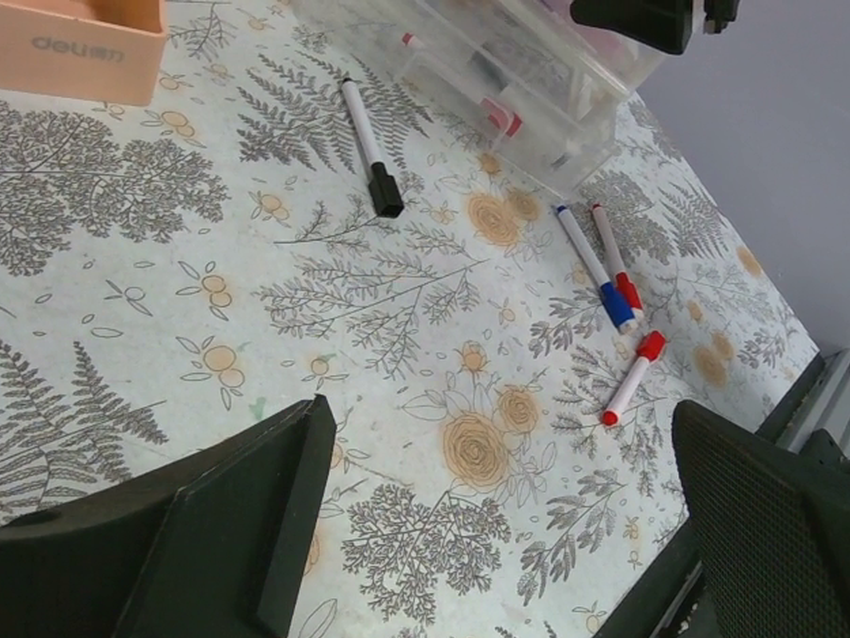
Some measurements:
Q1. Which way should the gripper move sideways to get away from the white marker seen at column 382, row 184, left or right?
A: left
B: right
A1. B

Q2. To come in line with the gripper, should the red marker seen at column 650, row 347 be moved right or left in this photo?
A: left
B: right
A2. A

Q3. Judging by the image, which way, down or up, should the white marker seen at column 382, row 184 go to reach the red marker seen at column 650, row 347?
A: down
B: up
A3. A

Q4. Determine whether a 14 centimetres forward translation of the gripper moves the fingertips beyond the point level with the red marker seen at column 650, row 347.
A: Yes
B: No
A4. B

